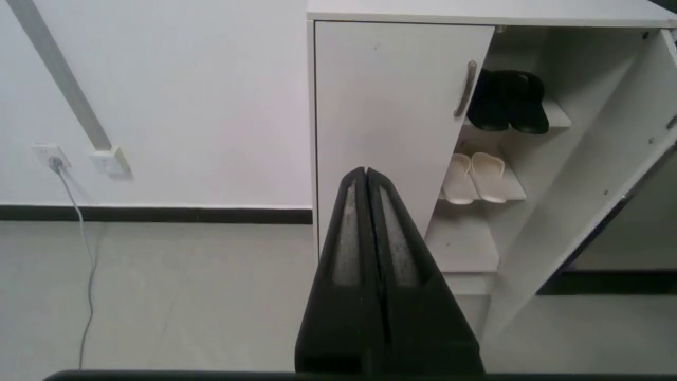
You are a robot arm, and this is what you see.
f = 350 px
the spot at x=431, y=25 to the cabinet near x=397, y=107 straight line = 12.9 cm
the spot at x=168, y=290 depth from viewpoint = 102.9 cm
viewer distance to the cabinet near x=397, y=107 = 55.1 cm
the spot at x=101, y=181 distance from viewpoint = 105.8 cm
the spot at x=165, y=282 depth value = 104.6 cm
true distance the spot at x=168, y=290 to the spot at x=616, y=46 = 119.9 cm
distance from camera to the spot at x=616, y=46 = 57.0 cm
